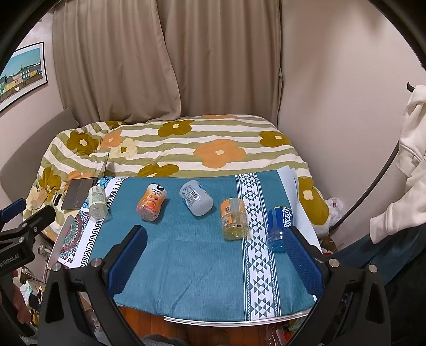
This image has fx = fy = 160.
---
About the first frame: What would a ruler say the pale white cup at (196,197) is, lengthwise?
approx. 0.094 m
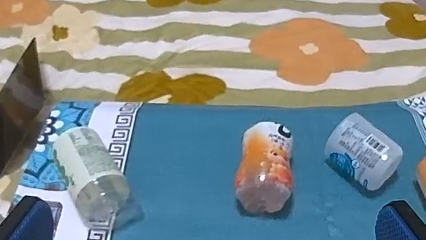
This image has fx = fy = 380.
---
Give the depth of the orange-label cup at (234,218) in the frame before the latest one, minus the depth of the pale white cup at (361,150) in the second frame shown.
-0.059 m
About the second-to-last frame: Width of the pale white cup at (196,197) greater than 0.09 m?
nope
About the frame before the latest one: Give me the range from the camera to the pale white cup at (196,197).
approx. 0.383 m
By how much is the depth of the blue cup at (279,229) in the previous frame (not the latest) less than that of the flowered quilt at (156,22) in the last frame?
0.759 m
